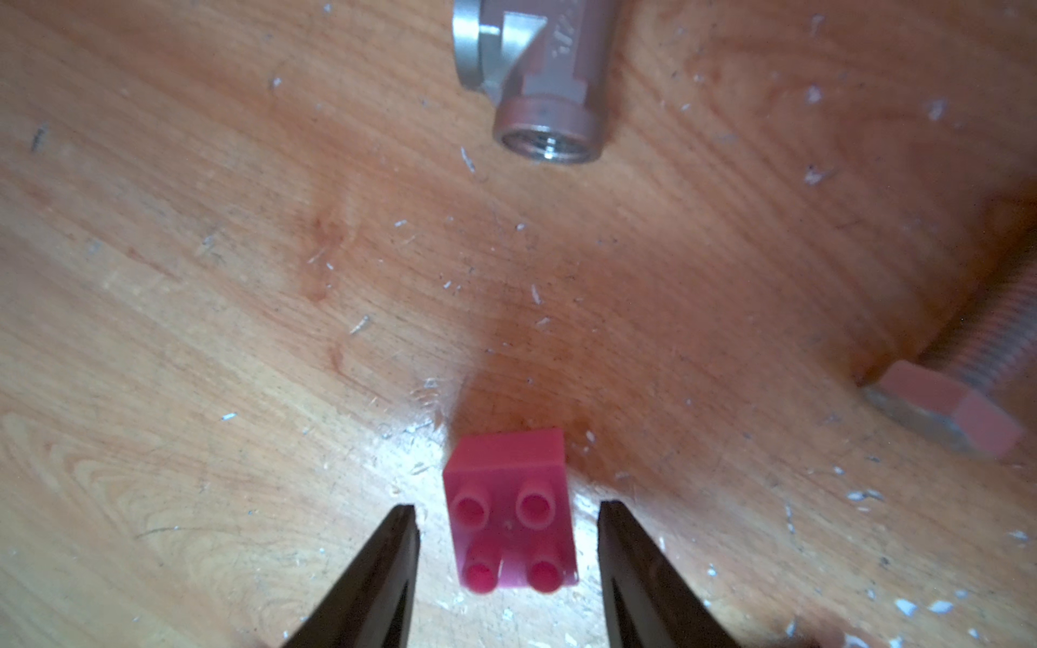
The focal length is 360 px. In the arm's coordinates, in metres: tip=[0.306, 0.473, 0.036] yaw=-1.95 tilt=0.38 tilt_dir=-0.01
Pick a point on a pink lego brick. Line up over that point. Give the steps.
Pink lego brick: pixel (511, 516)
Where the gripper would land: (510, 523)
Gap right in the image ≈ 0.001 m
Gap up in the image ≈ 0.006 m
Image right, in the arm's axes = (cos(yaw), sin(yaw)) = (cos(-1.95), sin(-1.95)) = (-0.370, -0.929)
Image up, in the arm's axes = (-sin(yaw), cos(yaw)) = (0.929, -0.370)
Move = gap right · image right + gap up · image up = 0.001 · (-0.370, -0.929) + 0.006 · (0.929, -0.370) = (0.005, -0.003) m
Goal = tip + move = (0.306, 0.473) + (0.005, -0.003) = (0.311, 0.470) m
Distance to move = √(0.005² + (-0.003)²) = 0.006 m
Lined up before moving (within 0.02 m)? 0.006 < 0.02, so yes
